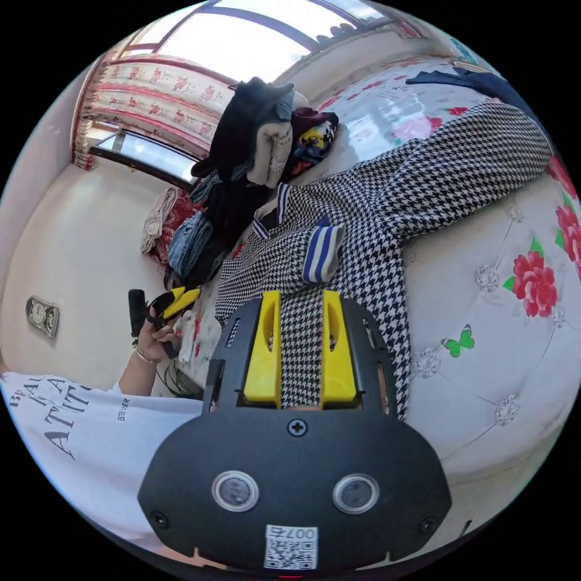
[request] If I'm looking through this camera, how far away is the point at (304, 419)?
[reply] I'd estimate 0.046 meters.
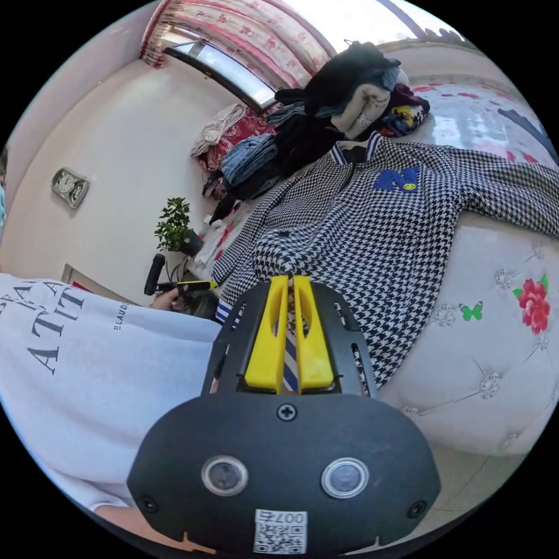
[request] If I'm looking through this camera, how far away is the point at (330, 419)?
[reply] I'd estimate 0.040 meters.
